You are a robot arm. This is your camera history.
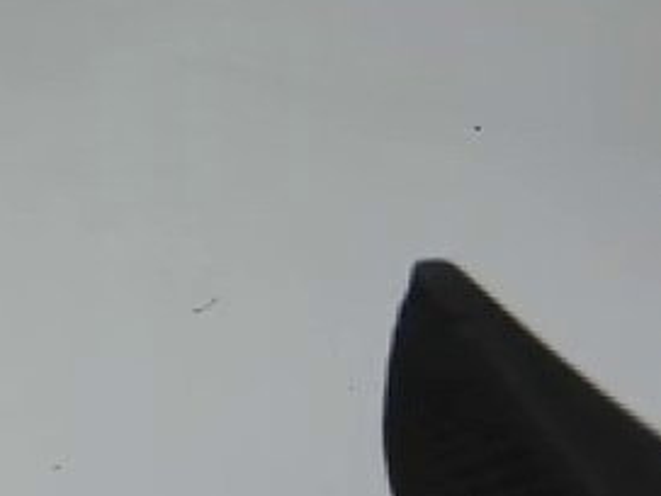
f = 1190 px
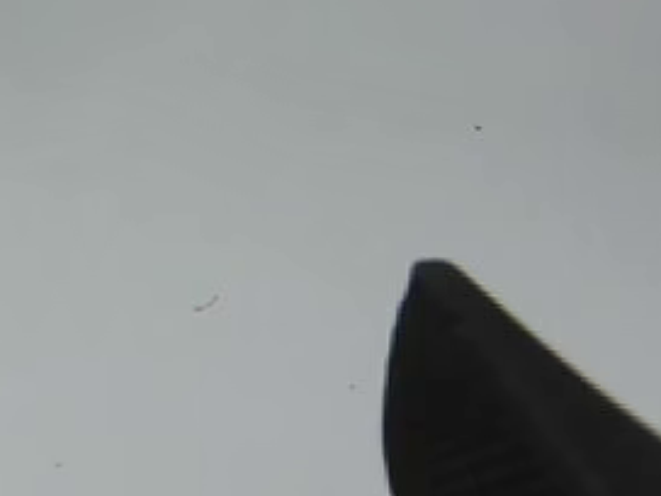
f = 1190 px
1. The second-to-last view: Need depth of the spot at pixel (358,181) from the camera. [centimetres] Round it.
The spot at pixel (358,181) sits 40 cm from the camera.
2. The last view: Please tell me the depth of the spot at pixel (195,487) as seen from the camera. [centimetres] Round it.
As far as I can tell, the spot at pixel (195,487) is 33 cm from the camera.
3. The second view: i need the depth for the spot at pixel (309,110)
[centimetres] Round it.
The distance from the camera to the spot at pixel (309,110) is 41 cm.
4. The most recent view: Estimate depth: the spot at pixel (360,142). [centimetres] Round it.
Seen from the camera, the spot at pixel (360,142) lies at a depth of 40 cm.
